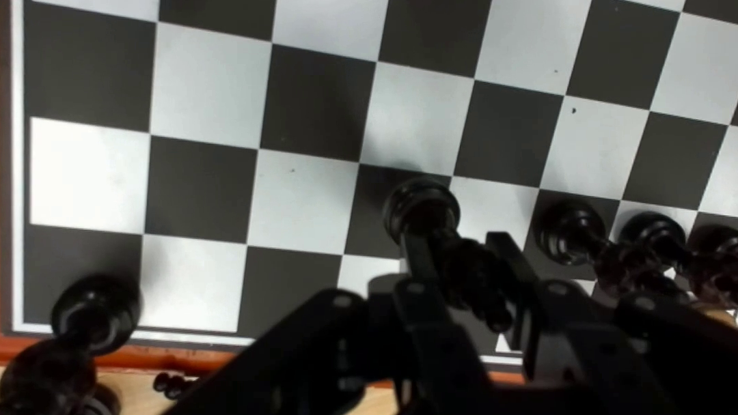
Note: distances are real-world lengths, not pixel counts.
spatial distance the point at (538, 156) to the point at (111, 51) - 7 in
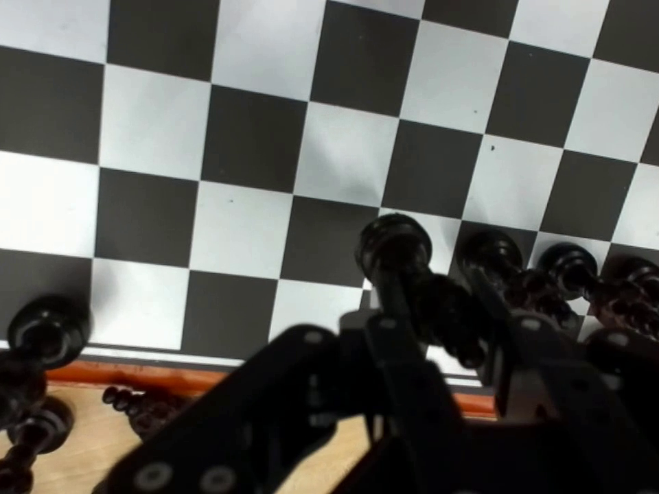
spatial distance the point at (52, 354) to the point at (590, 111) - 10 in
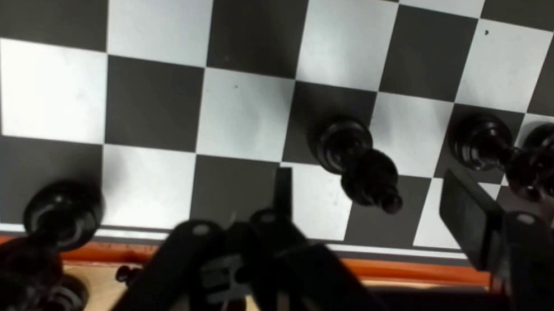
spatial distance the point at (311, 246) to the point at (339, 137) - 3 in
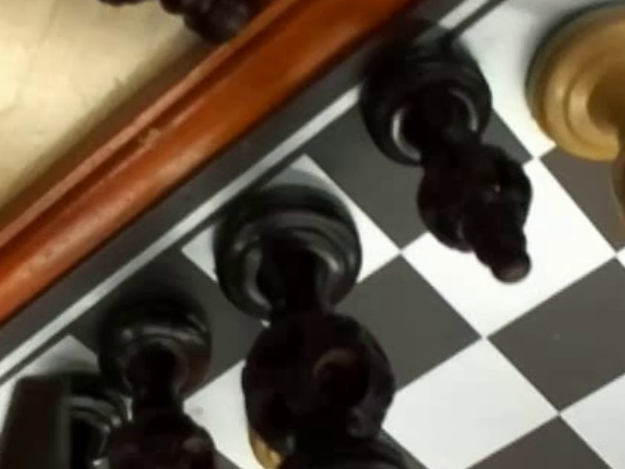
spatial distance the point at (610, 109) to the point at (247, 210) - 3 in
